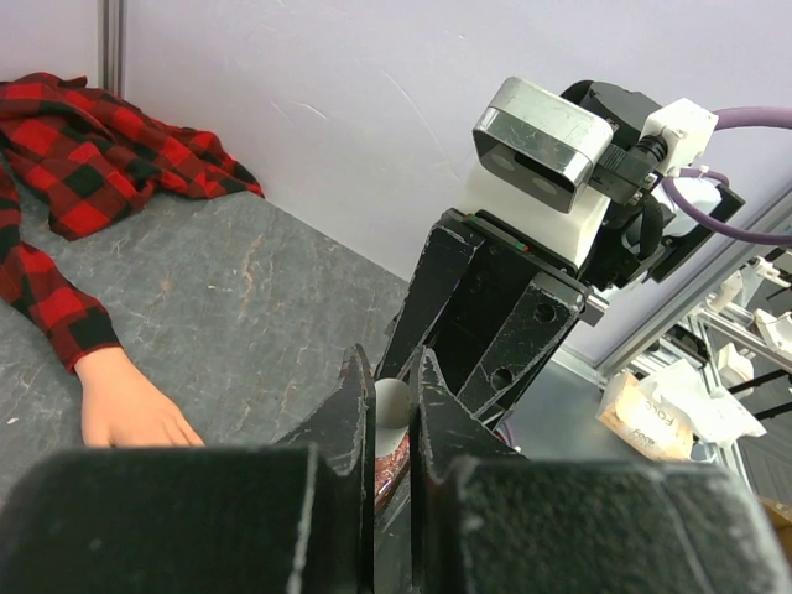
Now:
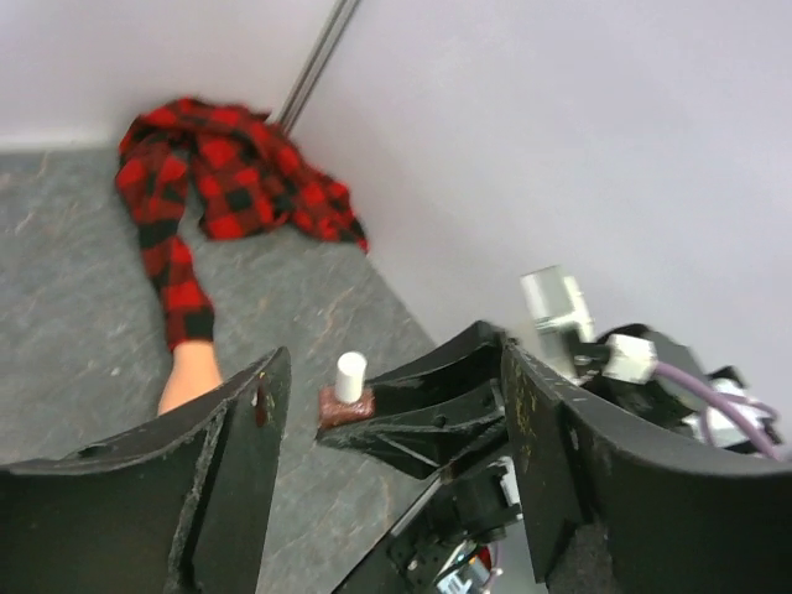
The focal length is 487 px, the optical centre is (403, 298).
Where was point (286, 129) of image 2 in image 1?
[115, 91]
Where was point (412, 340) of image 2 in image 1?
[346, 265]
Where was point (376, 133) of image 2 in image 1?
[216, 57]
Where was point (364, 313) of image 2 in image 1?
[284, 257]
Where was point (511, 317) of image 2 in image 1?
[436, 202]
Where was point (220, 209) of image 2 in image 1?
[67, 200]
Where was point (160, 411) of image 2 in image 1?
[87, 442]
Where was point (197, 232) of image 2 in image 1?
[51, 235]
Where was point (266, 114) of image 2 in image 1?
[82, 79]
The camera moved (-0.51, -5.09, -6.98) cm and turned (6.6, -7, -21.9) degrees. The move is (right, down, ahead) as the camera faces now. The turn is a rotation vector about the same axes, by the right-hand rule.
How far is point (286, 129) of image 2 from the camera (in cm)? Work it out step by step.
In image 1: (115, 91)
Lens distortion: small
Without the rotation = (115, 91) rotated by (-6.6, 7, 21.9) degrees = (277, 90)
Parallax in y = 90 - 129 = -39 px
Pixels from centre = 90 - 298 = -208 px
Depth = (focal length * move down - pixels from centre * move ahead) / parallax = (487 * (-5.09) - (-208) * (-6.98)) / (-39) = (-2478.83 - 1451.84) / (-39) = -3930.67 / (-39) = 100.8 cm
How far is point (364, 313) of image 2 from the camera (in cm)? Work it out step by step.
In image 1: (284, 257)
Lens distortion: small
Without the rotation = (284, 257) rotated by (-6.6, 7, 21.9) degrees = (357, 283)
Parallax in y = 283 - 313 = -30 px
Pixels from centre = 283 - 298 = -15 px
Depth = (focal length * move down - pixels from centre * move ahead) / parallax = (487 * (-5.09) - (-15) * (-6.98)) / (-30) = (-2478.83 - 104.7) / (-30) = -2583.53 / (-30) = 86.1 cm
